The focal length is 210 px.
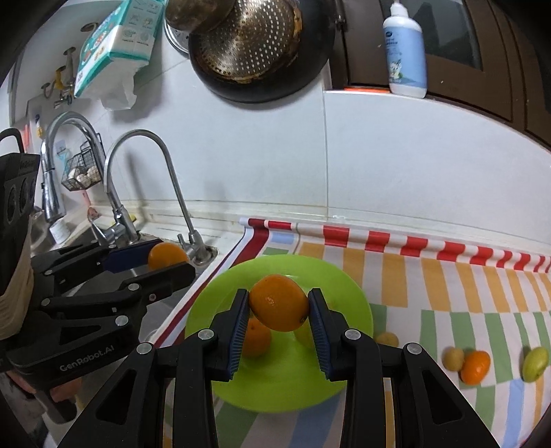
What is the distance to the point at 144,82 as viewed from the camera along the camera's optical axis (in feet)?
0.983

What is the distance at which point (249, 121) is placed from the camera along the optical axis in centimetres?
30.2

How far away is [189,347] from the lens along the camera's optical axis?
6.8cm

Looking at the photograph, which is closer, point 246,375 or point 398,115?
point 246,375

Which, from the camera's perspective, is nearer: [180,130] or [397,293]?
[397,293]

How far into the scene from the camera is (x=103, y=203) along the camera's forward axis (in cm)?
66.3

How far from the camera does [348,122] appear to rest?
0.835 feet

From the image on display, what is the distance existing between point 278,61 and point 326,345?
291 mm

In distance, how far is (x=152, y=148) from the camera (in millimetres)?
401

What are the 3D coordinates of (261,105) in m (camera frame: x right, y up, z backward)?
(-0.025, 0.202, -0.281)

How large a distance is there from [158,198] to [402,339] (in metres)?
0.594

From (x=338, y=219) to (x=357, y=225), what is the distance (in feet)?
0.114

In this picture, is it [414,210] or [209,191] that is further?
[209,191]

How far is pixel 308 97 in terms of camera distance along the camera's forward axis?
251 millimetres

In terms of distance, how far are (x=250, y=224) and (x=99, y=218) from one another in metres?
0.772

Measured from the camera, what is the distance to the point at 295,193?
35.3 cm

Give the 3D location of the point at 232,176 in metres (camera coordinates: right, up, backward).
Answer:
(-0.084, 0.112, -0.377)

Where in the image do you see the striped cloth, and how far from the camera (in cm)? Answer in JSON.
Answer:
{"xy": [448, 296], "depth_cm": 22.7}
